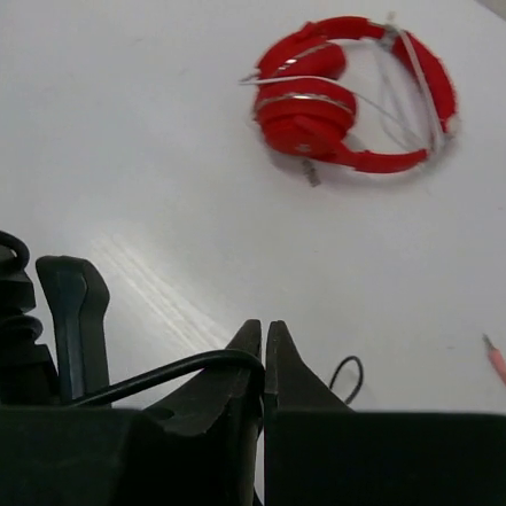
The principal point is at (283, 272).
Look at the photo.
<question>Could you estimate how far the red headphones is from the gripper's fingertips in each direction? Please give signed x, y, z in centimetres, where the axes are x right, y down, z forward.</question>
<answer>(2.4, -15.0, 22.6)</answer>
<question>Hey, could you tell me where the earcup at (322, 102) sits relative to the gripper camera? Give me x, y, z in centimetres, with the axes defined as x right, y down, z forward.</question>
<answer>(3.3, -14.0, 37.2)</answer>
